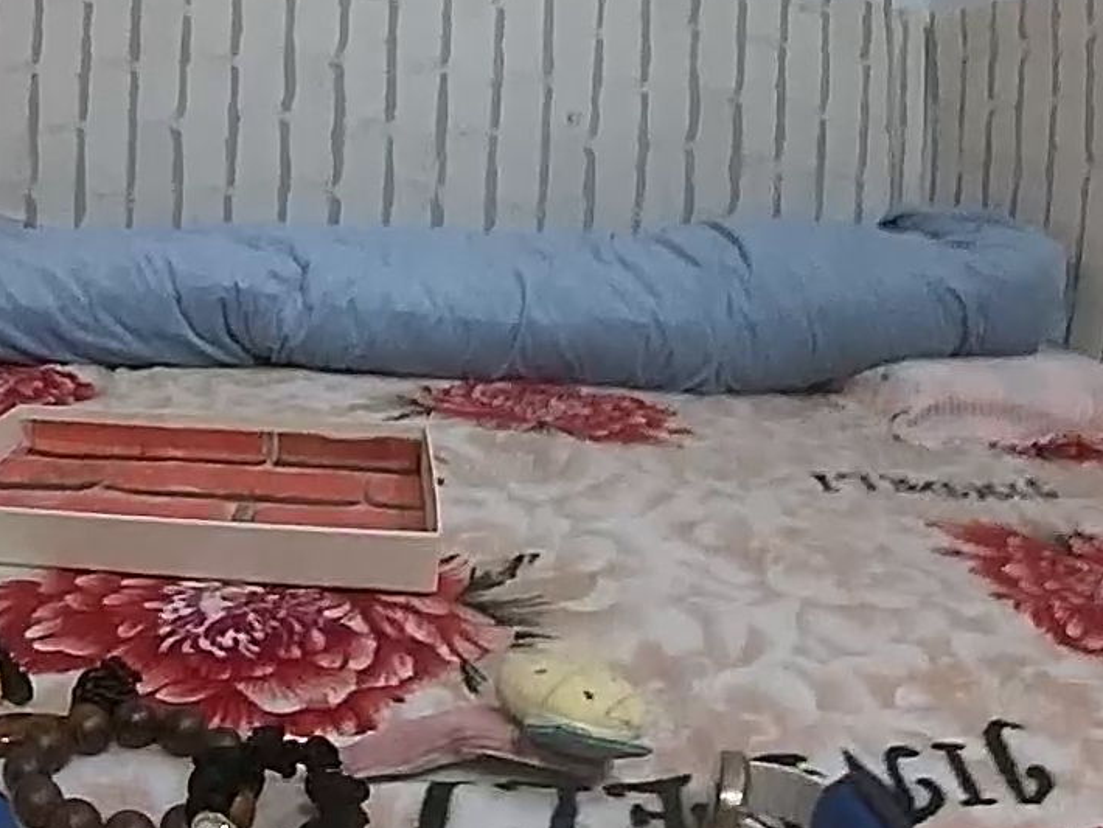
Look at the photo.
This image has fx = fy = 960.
[request] To shift the view from the cream fish-shaped clip at 566,698 toward the silver cuff at 757,802, should the camera pan left or right?
[1] right [2] left
[reply] 1
[request] Horizontally speaking, is the cream fish-shaped clip at 566,698 between the silver cuff at 757,802 and the right edge of the image?
[1] yes [2] no
[reply] 2
